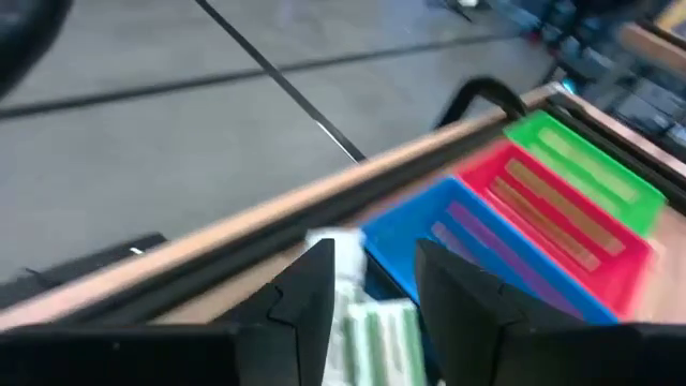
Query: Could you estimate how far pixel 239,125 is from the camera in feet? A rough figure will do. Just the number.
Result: 5
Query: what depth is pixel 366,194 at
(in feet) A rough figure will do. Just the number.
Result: 1
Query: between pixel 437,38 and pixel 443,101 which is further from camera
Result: pixel 437,38
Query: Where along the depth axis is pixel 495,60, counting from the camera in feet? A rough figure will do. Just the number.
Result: 10
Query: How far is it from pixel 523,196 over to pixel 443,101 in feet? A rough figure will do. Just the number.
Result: 7
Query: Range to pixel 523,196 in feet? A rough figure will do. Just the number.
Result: 1
